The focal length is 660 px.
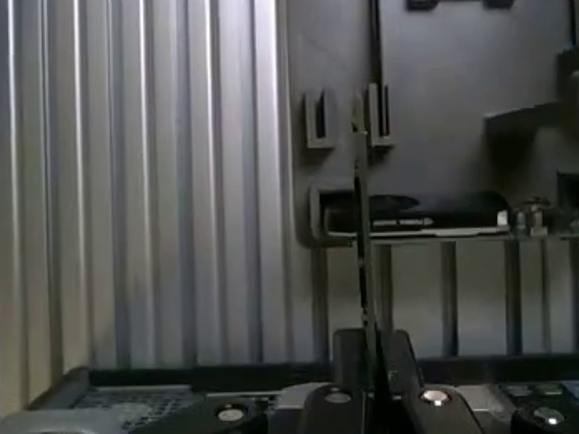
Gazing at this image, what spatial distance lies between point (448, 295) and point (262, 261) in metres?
0.116

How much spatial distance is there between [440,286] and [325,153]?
10.8 centimetres

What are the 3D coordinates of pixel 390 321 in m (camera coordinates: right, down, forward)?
(0.062, 0.064, 0.404)

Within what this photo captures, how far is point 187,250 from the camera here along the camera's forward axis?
40.5 centimetres

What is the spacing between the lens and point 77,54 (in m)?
0.399

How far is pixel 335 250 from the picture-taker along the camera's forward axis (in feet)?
1.322

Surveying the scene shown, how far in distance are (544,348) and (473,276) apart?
63 millimetres

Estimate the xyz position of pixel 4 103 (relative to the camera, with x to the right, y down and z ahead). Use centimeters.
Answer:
(-17.3, -6.9, 40.1)

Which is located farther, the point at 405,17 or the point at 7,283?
the point at 7,283

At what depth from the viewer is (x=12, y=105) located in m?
0.402

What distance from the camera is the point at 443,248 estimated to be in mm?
401

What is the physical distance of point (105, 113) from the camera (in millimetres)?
399

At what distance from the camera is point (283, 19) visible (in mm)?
391

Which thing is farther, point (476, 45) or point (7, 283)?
point (7, 283)

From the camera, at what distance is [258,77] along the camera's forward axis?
39.5 centimetres

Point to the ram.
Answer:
[365, 245]

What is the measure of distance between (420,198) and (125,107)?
18.5cm
